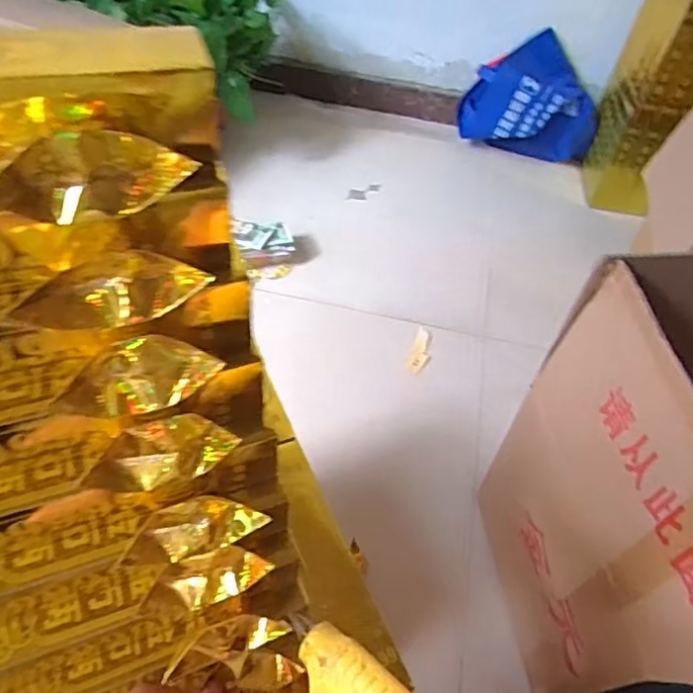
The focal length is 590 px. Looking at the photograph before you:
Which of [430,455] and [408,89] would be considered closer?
[430,455]

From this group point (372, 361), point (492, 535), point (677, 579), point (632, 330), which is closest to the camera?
point (677, 579)

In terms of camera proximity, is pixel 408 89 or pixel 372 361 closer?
pixel 372 361

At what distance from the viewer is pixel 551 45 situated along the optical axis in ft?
4.798

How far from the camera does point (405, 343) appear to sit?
112.3 cm

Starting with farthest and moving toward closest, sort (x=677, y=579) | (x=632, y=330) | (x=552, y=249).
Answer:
(x=552, y=249) → (x=632, y=330) → (x=677, y=579)

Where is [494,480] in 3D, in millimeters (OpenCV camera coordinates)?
(204, 185, 817)

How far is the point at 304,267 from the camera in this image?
1230 millimetres

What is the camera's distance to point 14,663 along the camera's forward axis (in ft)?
1.081

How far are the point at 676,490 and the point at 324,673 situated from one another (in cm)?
32.0

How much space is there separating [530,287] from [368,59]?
2.681ft

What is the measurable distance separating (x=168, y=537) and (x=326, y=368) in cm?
81.3

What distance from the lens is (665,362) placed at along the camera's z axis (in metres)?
0.490

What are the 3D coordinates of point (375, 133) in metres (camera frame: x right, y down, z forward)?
(0.080, -0.593, 1.652)

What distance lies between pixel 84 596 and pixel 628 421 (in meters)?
0.455

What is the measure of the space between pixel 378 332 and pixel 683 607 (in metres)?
0.745

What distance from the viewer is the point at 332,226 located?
1.382 metres

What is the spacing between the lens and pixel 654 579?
1.641 ft

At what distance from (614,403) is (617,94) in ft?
3.789

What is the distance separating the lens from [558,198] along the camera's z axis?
1.553 m

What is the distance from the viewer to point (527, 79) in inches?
57.13

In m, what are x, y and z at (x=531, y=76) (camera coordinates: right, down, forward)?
(0.456, -0.666, 1.458)

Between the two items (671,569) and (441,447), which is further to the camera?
(441,447)
